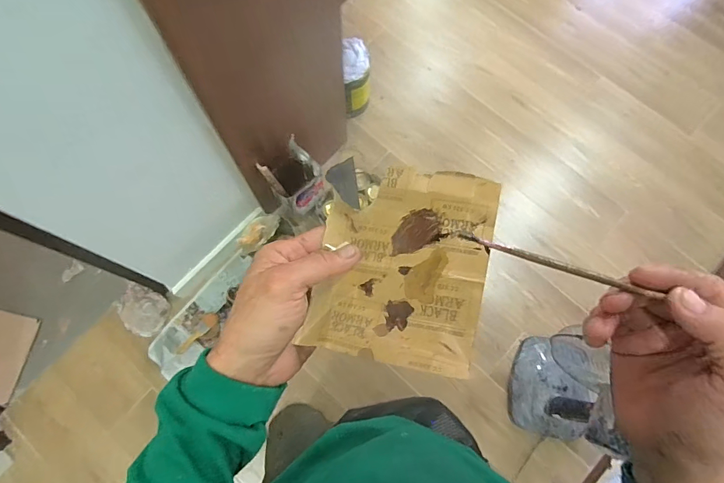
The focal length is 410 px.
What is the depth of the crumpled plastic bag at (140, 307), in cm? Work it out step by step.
Edges: (118, 301), (165, 322)
True size ~ 17.8 cm
Size in the image = sqrt((165 - 118)**2 + (322 - 301)**2) = 51 px
Depth = focal length * true size / size in the image = 410 * 17.8 / 51 = 143.1 cm
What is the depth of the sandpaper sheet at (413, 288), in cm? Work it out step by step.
Edges: (425, 173), (384, 363)
True size ~ 13.4 cm
Size in the image = sqrt((425 - 384)**2 + (363 - 173)**2) = 194 px
Depth = focal length * true size / size in the image = 410 * 13.4 / 194 = 28.3 cm
